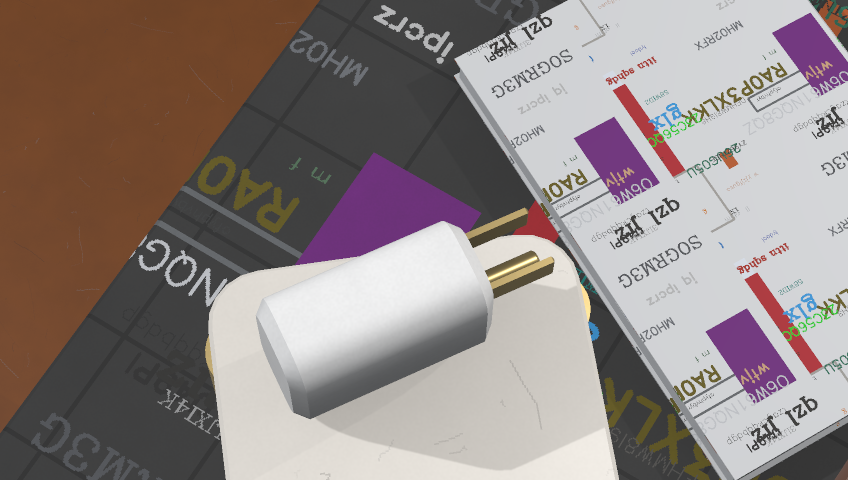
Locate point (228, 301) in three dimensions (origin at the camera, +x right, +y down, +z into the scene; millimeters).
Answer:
(-44, 14, 454)

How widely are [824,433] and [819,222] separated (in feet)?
0.267

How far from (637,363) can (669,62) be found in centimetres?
12.3

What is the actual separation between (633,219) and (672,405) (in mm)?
73

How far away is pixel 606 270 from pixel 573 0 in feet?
0.387

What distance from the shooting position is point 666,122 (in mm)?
788

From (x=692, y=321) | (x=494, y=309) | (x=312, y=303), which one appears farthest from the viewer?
(x=692, y=321)

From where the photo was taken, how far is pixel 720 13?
2.649 feet

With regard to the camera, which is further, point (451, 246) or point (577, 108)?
point (577, 108)

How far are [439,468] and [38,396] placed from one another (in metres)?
0.353

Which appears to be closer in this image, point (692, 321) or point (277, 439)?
point (277, 439)

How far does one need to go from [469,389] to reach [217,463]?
319mm

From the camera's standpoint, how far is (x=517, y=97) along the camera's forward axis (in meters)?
0.792

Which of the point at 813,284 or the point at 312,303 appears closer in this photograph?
the point at 312,303

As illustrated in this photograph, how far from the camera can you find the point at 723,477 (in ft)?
2.446

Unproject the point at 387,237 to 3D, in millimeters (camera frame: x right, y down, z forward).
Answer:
(-14, -1, 785)

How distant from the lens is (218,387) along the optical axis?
44.6cm

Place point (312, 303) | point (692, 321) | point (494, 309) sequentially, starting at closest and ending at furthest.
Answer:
point (312, 303)
point (494, 309)
point (692, 321)

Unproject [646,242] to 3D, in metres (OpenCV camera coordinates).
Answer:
(0.085, 0.001, 0.768)

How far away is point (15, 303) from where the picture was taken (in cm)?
164.6

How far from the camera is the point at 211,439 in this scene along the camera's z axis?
0.752 meters

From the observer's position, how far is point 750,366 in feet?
2.454

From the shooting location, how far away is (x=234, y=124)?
0.804 meters
